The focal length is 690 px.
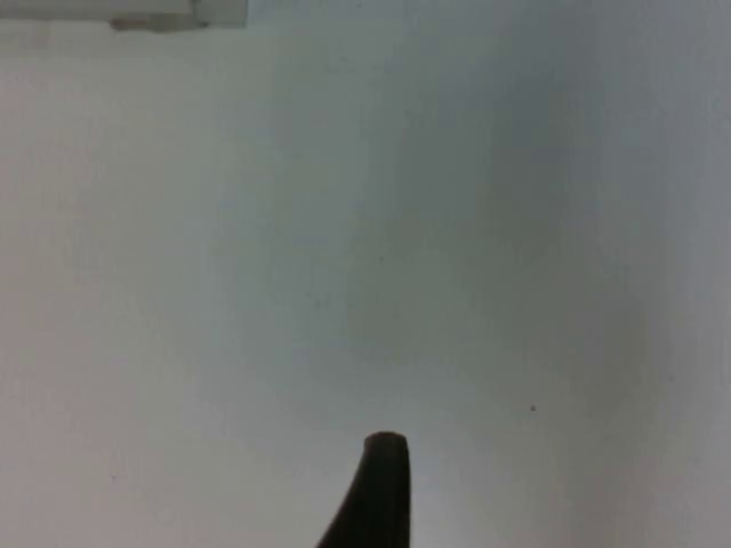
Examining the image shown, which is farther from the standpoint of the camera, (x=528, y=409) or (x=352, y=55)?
(x=352, y=55)

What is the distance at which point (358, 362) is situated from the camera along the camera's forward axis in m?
0.34

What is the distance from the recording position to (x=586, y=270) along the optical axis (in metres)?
0.34

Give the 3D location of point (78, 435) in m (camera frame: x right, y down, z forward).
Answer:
(-0.141, 0.070, 0.347)

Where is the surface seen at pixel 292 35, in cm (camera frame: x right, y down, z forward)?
(-3.7, -13.6, 36.8)

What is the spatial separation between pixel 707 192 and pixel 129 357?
29.4 centimetres

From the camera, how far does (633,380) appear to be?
327 millimetres

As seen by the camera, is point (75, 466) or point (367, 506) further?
point (75, 466)

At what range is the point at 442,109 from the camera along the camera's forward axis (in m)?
0.35

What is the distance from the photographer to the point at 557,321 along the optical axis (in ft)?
1.10

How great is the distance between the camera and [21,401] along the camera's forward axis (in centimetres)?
35.3

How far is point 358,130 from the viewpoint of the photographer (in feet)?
1.17

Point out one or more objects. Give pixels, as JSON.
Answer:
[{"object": "cabinet", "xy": [173, 15]}]

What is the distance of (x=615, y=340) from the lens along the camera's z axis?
33.1cm

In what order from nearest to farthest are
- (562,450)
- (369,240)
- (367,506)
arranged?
(367,506) → (562,450) → (369,240)

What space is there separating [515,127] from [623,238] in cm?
7.6

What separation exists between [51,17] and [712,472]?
0.40 meters

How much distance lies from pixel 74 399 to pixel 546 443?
231 mm
